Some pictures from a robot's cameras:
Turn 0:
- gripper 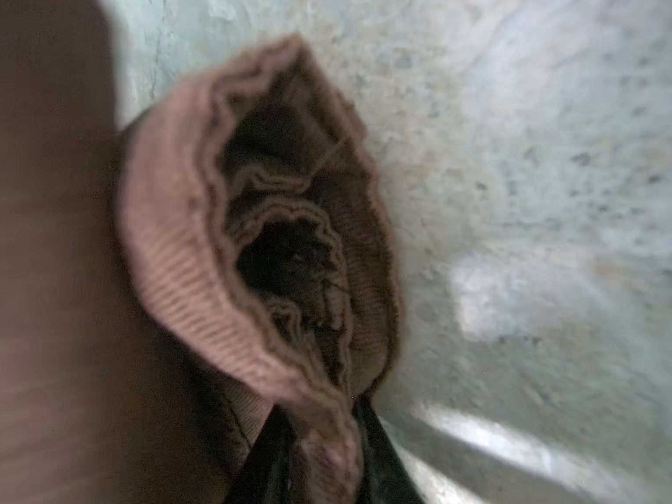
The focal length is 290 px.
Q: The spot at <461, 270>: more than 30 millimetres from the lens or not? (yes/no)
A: yes
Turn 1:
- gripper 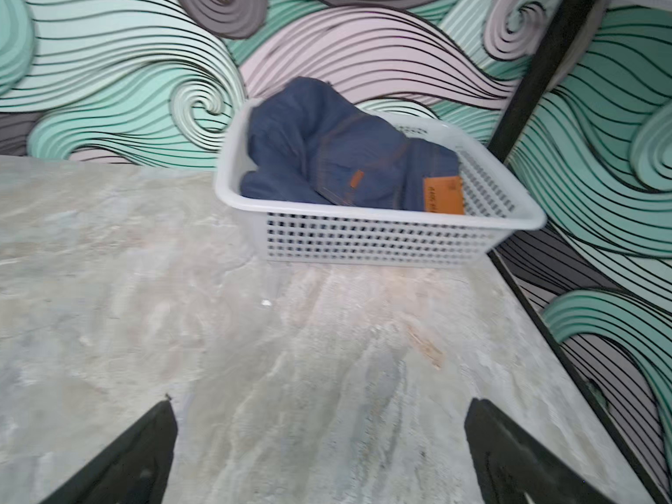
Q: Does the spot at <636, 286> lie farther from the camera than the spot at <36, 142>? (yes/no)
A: no
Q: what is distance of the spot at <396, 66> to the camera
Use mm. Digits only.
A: 437
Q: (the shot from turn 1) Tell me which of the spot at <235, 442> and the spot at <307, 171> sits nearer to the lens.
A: spot at <235, 442>
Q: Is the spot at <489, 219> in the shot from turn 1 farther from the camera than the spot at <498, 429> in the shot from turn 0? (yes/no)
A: yes
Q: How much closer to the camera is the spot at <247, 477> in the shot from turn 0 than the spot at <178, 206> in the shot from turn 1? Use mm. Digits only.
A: 335
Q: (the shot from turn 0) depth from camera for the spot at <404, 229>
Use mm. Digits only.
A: 68
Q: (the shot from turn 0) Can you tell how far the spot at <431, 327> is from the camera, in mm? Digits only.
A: 72
